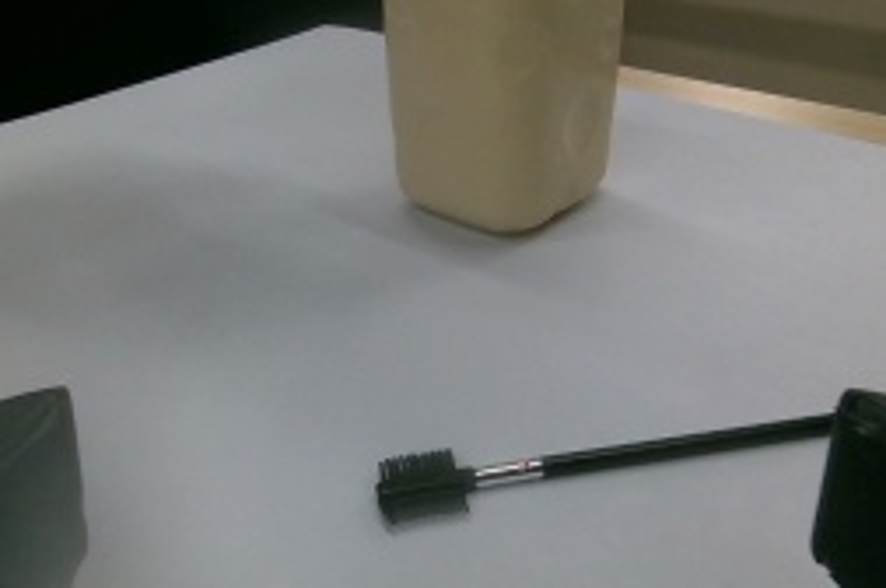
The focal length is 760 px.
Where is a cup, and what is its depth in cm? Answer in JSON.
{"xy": [499, 22], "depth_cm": 28.6}
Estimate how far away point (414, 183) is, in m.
0.36
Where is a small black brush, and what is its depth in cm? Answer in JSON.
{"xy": [421, 488], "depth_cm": 22.4}
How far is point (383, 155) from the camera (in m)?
0.44
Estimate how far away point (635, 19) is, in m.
1.50
